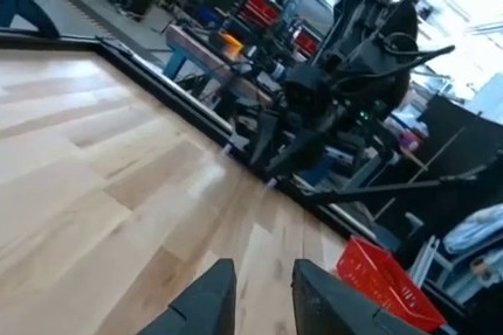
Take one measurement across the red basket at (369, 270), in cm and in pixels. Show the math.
True span ≈ 17.2 cm
Opposite edges: (344, 251), (443, 319)
Apparent span = √((443 - 344)² + (319 - 251)²) = 120 px
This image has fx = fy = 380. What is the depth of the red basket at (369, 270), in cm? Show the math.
Distance from the camera = focal length × true span / apparent span = 380 × 17.2 / 120 = 54.5 cm
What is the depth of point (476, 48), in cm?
451.7
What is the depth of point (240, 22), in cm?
282.1
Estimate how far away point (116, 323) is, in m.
0.272
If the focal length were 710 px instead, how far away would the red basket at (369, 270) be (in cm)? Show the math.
Distance from the camera = focal length × true span / apparent span = 710 × 17.2 / 120 = 101.8 cm
